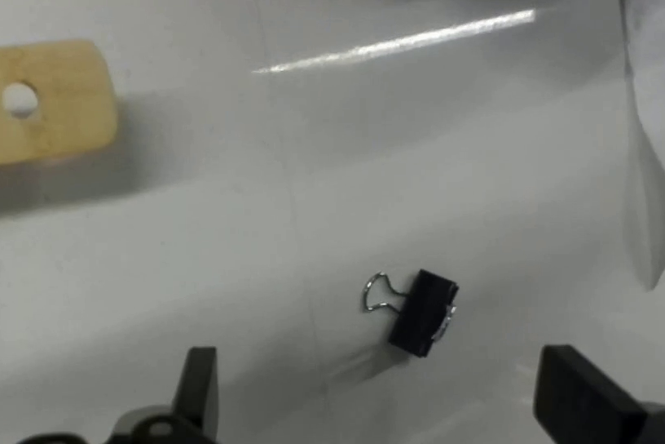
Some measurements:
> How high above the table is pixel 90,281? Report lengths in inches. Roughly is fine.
0
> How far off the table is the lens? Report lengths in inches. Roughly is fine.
7
